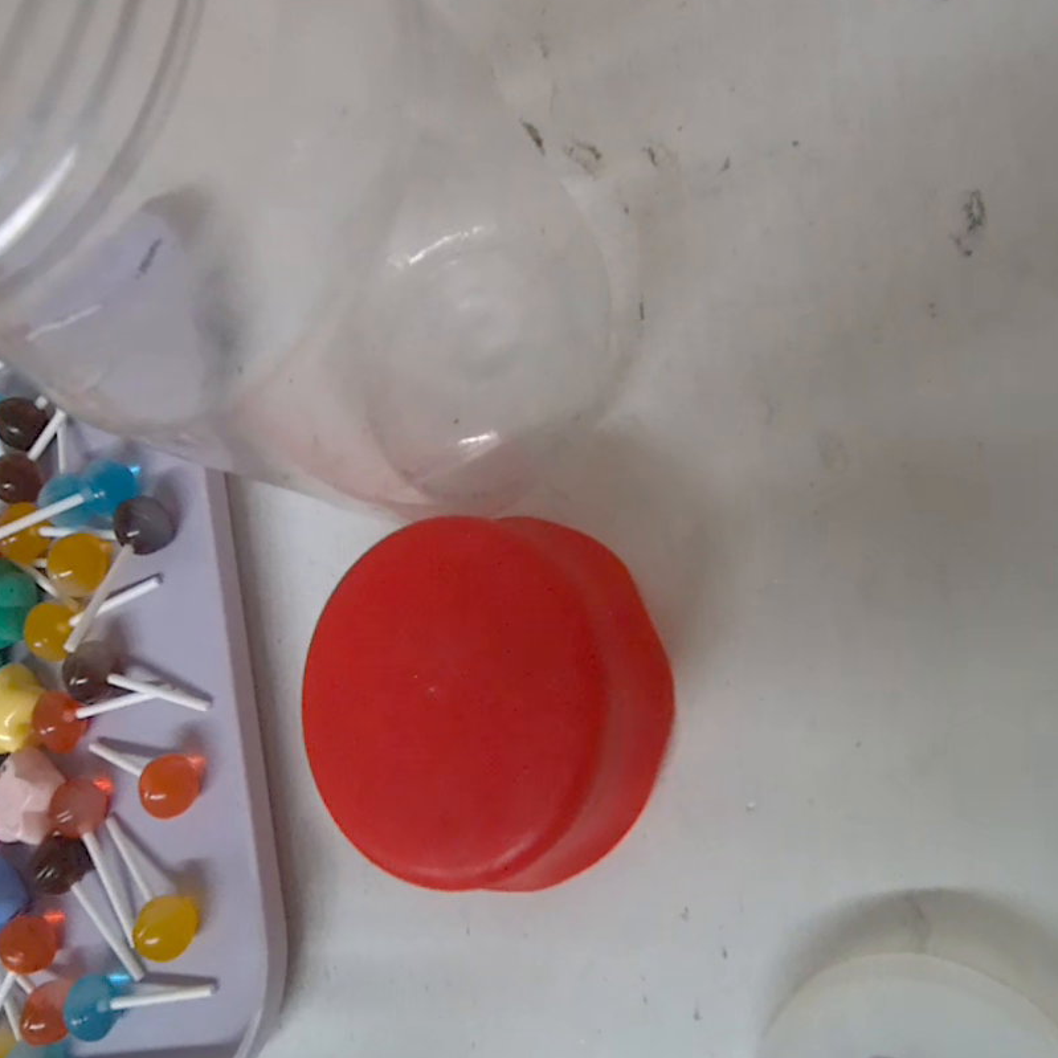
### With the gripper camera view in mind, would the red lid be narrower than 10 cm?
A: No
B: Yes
B

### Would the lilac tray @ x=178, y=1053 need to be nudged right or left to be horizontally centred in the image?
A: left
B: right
B

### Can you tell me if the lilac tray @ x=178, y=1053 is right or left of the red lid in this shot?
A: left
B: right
A

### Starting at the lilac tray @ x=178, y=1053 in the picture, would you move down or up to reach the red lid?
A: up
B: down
A

